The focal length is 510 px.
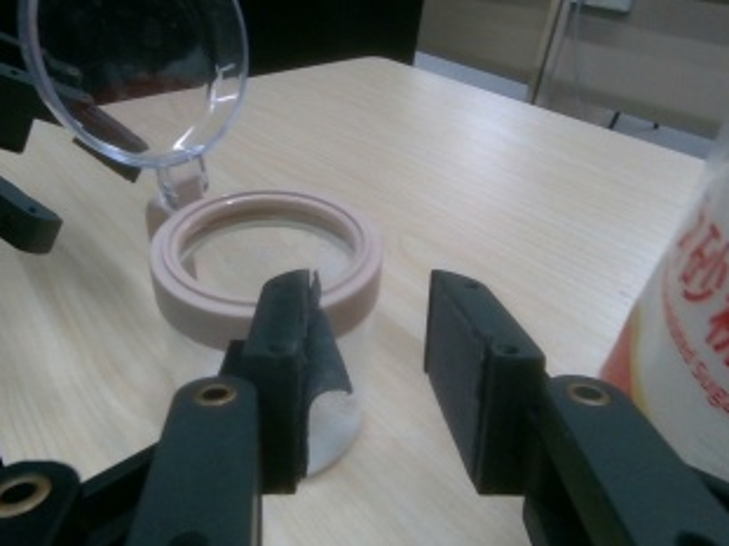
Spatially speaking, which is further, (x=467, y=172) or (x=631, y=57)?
(x=631, y=57)

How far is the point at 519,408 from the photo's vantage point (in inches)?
2.93

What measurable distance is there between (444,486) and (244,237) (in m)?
0.128

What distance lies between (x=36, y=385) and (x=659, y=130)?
186.1 centimetres

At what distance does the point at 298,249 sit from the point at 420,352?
0.346ft

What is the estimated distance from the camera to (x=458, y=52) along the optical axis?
6.393 feet

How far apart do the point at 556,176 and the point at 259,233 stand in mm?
342

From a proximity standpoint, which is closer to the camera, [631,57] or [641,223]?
[641,223]

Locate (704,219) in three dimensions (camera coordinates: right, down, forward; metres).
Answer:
(0.103, -0.016, 0.163)

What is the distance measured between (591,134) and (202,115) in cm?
46.7

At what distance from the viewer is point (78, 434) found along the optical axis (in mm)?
211

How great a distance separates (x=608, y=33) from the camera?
1.570 metres

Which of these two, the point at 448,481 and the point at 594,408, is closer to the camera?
the point at 594,408

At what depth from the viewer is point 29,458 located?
0.657 ft

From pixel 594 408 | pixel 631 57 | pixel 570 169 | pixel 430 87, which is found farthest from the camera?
pixel 631 57

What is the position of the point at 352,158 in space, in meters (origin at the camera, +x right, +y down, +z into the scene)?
(-0.012, -0.104, 0.463)

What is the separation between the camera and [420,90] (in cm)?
63.7

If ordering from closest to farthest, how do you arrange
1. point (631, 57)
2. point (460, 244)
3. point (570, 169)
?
point (460, 244), point (570, 169), point (631, 57)

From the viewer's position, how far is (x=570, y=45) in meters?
1.653

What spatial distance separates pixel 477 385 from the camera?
7.7 centimetres

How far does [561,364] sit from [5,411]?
0.885ft

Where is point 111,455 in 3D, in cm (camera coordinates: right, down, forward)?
(-10.6, 7.7, 20.4)

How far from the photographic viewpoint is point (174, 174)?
0.189 m
